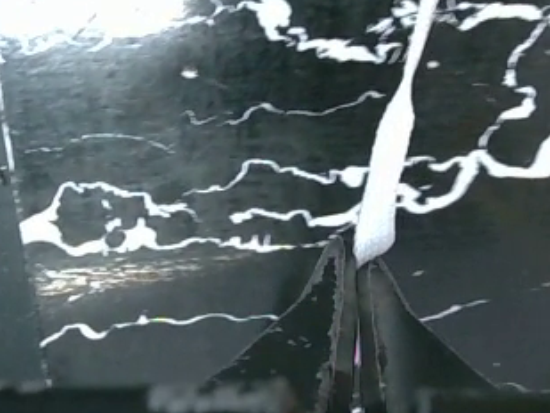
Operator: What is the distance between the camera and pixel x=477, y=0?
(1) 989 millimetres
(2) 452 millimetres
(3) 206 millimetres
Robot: 3
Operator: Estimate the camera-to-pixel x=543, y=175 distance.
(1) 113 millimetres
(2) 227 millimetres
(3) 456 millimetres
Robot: 2
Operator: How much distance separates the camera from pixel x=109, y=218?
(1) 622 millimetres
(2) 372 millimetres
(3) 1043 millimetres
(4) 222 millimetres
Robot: 4
